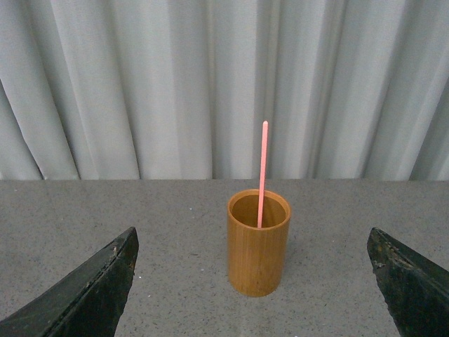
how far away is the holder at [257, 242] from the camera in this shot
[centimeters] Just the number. 33.4
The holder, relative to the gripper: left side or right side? right
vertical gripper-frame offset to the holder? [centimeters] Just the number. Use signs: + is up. -17.1
